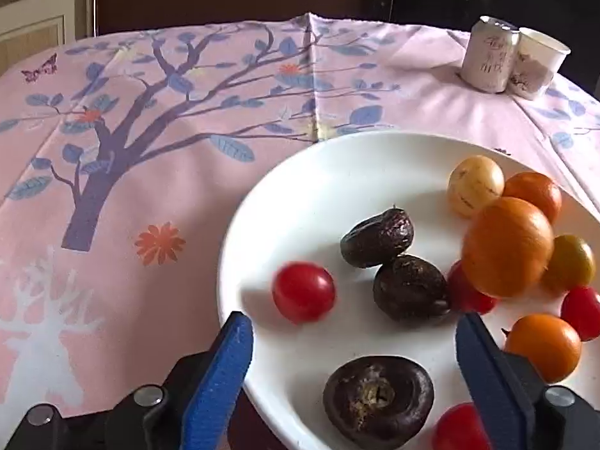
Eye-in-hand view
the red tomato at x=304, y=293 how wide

1.2 inches

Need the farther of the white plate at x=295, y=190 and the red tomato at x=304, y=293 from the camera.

The white plate

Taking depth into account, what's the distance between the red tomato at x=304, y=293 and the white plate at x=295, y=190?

3.0 inches

